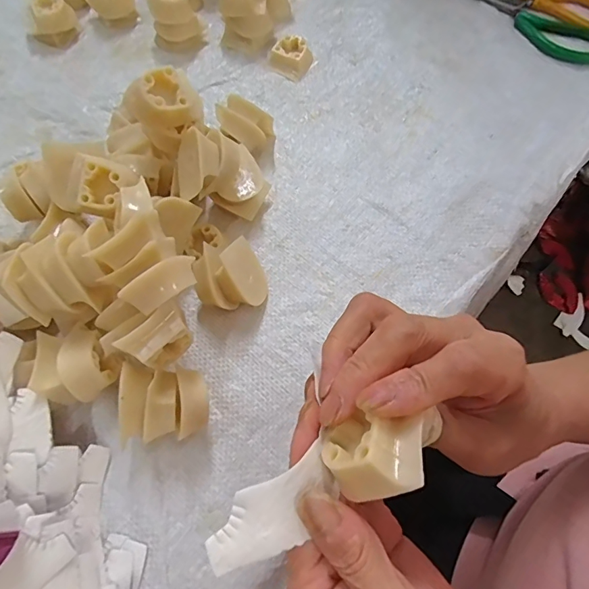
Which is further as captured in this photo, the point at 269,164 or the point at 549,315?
the point at 549,315

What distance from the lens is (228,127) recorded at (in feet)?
1.185

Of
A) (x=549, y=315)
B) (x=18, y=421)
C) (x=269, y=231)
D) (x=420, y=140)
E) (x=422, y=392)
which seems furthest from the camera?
(x=549, y=315)

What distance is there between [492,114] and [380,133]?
0.108m

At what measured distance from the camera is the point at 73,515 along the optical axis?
0.836ft

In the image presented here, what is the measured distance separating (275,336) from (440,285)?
132 mm

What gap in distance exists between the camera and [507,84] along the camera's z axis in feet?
1.375

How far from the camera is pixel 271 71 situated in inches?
16.83

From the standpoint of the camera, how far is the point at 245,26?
0.427 metres

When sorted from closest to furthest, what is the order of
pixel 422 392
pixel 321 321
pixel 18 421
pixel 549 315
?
pixel 422 392
pixel 18 421
pixel 321 321
pixel 549 315

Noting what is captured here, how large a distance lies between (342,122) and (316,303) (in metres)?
0.182

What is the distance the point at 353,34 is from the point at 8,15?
0.359 meters

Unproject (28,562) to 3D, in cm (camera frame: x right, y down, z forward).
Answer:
(-13.4, 13.5, 22.0)

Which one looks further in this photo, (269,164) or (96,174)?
(269,164)

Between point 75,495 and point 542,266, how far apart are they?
124.0cm

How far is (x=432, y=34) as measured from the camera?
44.9cm

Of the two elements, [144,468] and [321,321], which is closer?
[144,468]

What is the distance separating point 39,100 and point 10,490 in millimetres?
338

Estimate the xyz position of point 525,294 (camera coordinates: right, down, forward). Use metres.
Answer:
(0.591, 0.001, 1.123)

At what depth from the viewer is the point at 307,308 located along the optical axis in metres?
0.328

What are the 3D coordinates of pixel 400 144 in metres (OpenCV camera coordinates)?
(0.095, -0.134, 0.393)

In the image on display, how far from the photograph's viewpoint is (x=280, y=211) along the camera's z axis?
14.28 inches

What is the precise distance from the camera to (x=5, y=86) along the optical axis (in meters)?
0.412
